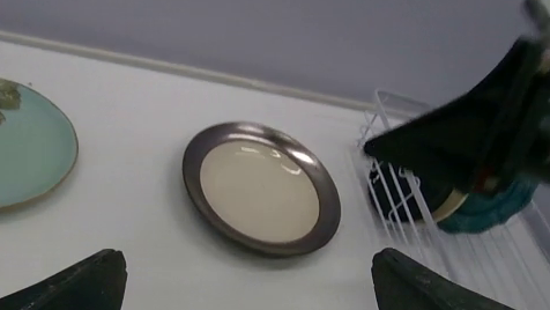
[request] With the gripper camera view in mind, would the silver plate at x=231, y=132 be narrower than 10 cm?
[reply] Nope
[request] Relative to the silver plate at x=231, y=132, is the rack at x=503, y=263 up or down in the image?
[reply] down
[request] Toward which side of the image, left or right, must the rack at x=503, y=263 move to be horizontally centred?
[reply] left
